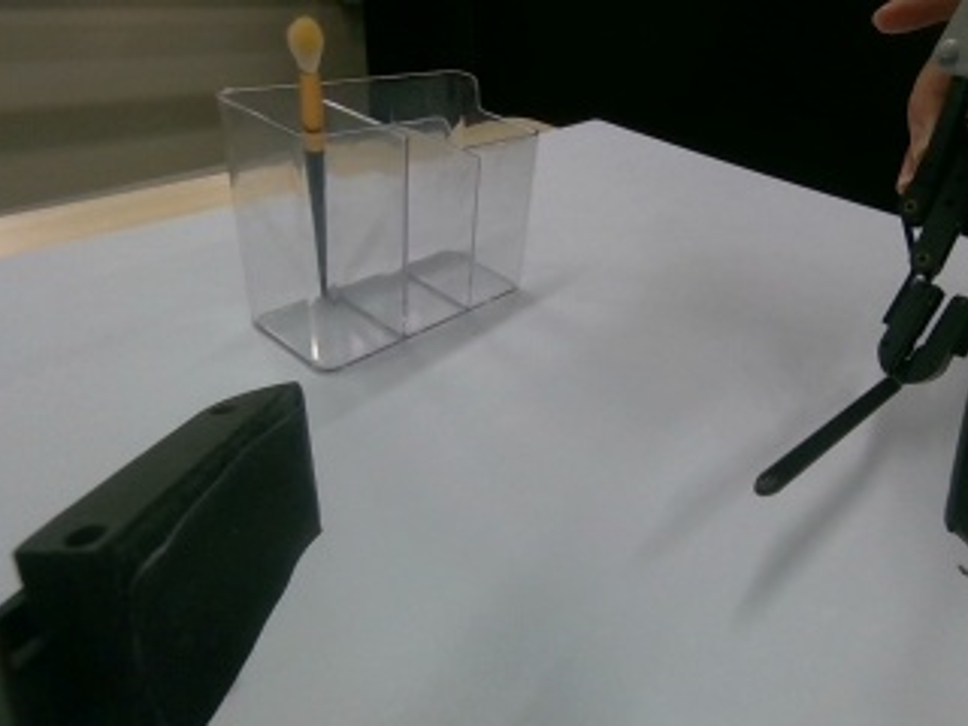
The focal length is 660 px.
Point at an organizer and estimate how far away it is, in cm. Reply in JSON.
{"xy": [425, 173], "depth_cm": 26.6}
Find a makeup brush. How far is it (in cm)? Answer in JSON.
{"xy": [304, 37], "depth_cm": 18.9}
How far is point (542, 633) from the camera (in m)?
0.19
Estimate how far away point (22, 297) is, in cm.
29.0
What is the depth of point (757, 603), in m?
0.21
